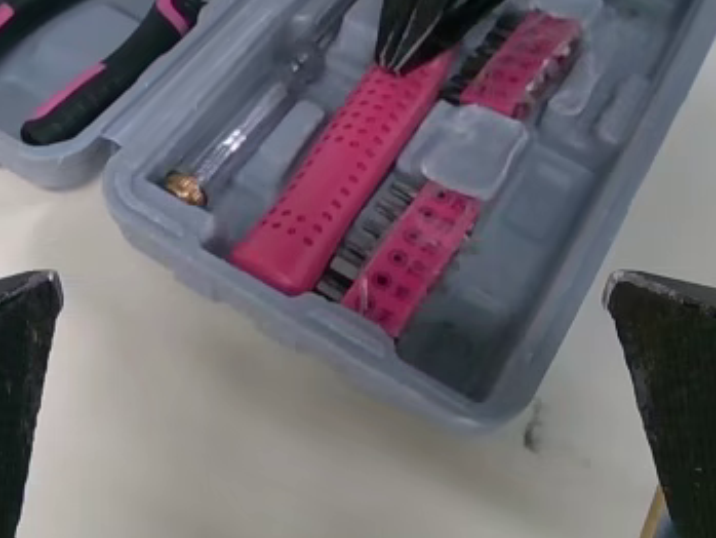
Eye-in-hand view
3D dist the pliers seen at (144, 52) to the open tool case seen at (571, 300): 13.8 centimetres
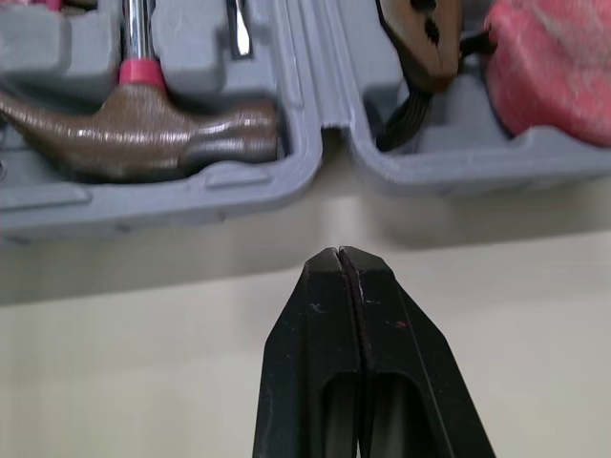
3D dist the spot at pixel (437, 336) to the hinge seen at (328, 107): 6.7 centimetres
